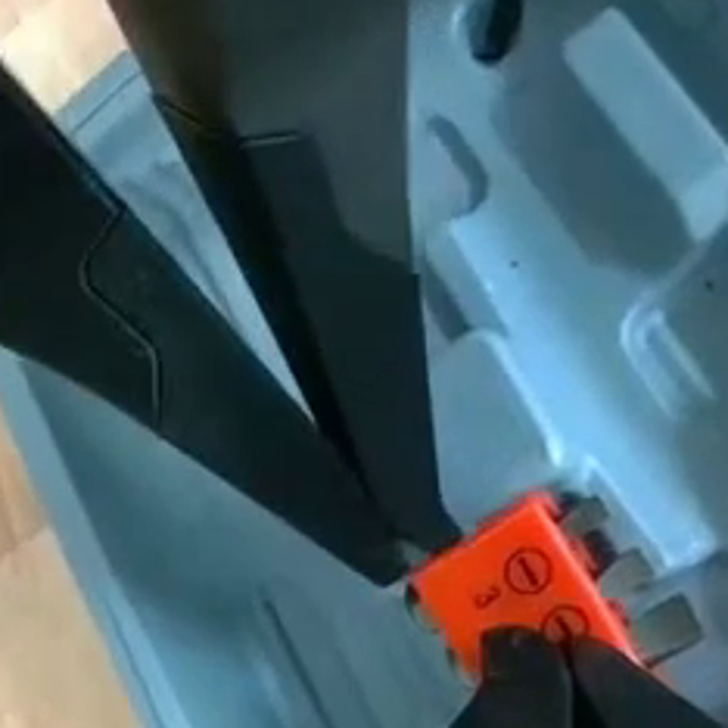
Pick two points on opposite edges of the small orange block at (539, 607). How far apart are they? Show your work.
True size ≈ 1.8 cm
Endpoints: (456, 661), (592, 573)
Size in the image = √((592 - 456)² + (661 - 573)²) = 162 px
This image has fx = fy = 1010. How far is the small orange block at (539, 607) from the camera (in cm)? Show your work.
Distance = focal length · true size / size in the image = 1010 · 1.8 / 162 = 11.2 cm
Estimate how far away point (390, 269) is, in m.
0.092
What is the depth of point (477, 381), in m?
0.121
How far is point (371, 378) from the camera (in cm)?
9.8
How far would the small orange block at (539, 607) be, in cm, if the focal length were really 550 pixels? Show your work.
Distance = focal length · true size / size in the image = 550 · 1.8 / 162 = 6.1 cm
